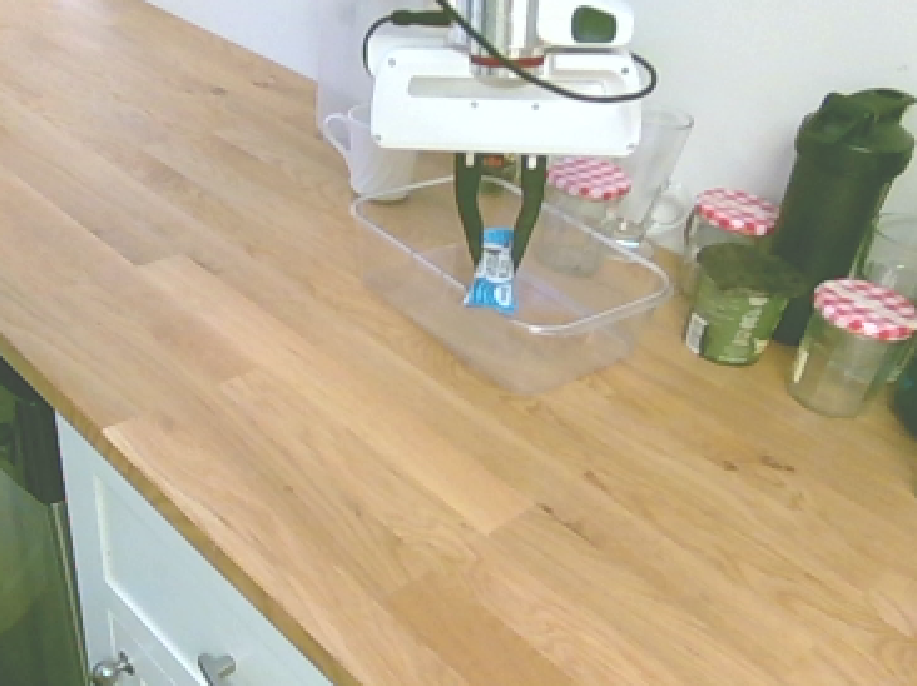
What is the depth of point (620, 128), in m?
0.694
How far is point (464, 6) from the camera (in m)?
0.658
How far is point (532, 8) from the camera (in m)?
0.642
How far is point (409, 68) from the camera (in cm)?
69.8
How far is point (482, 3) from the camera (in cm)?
64.7
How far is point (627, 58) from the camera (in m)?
0.663
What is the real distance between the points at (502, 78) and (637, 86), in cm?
9.4
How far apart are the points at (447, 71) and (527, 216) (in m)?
0.124
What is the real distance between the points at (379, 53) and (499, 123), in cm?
10.2
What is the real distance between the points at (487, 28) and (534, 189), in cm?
12.7
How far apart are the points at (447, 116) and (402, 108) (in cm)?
3.4
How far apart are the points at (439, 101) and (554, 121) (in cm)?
8.4
